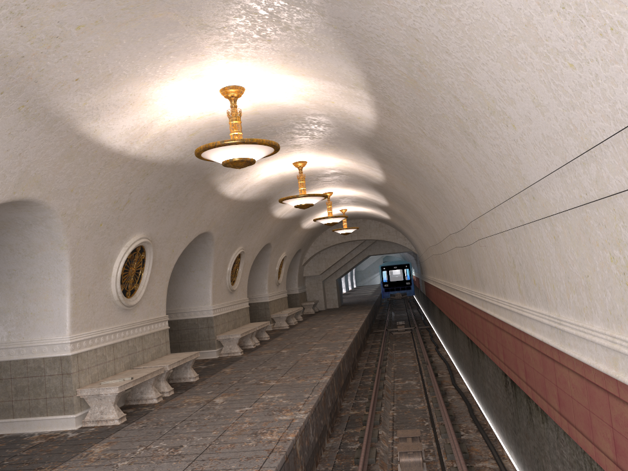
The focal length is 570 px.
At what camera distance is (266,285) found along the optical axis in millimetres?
19517

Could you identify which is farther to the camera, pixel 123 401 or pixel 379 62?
pixel 123 401

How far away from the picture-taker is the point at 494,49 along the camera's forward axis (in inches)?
121

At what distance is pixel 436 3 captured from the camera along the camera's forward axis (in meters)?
3.19

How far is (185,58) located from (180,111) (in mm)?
1433

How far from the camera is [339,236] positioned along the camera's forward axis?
2583 cm

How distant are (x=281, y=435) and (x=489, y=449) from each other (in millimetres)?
3488

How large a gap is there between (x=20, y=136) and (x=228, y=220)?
7600 mm

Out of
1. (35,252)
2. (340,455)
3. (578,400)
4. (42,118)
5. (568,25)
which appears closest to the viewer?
(568,25)

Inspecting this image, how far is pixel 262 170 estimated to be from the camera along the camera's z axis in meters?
11.4

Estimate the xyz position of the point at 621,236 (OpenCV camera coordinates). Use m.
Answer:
(1.50, 0.01, 2.80)

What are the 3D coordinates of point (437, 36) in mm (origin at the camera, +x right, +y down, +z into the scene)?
(772, -1242, 3567)

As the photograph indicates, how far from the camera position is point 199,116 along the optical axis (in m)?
7.45

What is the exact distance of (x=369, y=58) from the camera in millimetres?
4874

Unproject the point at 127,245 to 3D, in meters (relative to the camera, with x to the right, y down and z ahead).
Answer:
(-2.90, 0.16, 8.88)

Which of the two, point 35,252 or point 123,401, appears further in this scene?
point 123,401

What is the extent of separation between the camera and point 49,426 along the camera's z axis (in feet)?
25.0

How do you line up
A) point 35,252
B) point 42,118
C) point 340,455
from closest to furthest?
point 42,118, point 35,252, point 340,455

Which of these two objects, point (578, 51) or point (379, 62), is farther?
point (379, 62)

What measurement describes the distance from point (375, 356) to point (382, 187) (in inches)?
273

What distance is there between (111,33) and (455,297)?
920cm

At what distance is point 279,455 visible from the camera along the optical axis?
18.3ft

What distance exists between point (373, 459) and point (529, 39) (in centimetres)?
680
